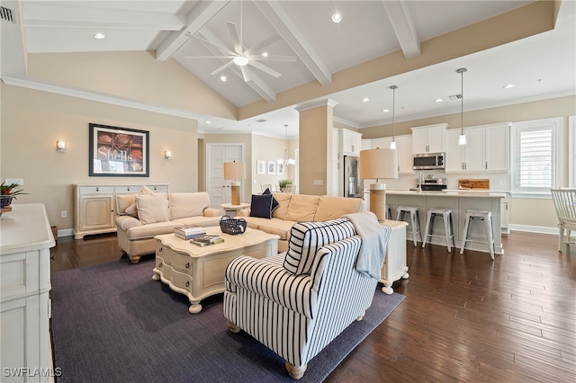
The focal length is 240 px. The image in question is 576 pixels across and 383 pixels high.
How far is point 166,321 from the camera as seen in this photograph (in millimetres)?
2053

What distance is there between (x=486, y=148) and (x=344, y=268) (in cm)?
602

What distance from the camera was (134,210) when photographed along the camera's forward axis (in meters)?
3.85

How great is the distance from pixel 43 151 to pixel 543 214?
10290 mm

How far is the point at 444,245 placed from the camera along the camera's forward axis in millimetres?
4430

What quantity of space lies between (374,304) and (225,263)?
1517mm

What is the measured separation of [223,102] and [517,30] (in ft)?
19.6

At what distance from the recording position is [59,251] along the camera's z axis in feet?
12.9

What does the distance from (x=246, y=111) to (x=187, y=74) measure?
66.0 inches

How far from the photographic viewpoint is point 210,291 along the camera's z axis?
2314 mm

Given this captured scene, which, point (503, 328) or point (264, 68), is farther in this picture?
point (264, 68)

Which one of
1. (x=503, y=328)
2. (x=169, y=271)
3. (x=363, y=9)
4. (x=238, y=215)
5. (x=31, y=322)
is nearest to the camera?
(x=31, y=322)

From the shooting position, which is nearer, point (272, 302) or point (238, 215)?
point (272, 302)

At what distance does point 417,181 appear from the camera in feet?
22.1

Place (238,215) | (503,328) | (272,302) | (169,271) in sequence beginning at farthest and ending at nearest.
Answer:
(238,215) > (169,271) > (503,328) > (272,302)

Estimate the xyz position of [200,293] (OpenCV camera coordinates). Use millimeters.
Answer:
(-810, 943, 2250)

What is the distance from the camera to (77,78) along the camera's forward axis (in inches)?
185

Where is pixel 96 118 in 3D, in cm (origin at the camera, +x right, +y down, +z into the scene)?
(-408, -157, 520)

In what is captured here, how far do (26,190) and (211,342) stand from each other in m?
5.24

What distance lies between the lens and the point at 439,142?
20.0 ft

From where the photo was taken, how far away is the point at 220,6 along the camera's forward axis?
12.1 ft

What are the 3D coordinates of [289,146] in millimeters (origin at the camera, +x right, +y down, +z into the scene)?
(55, -1846, 9898)
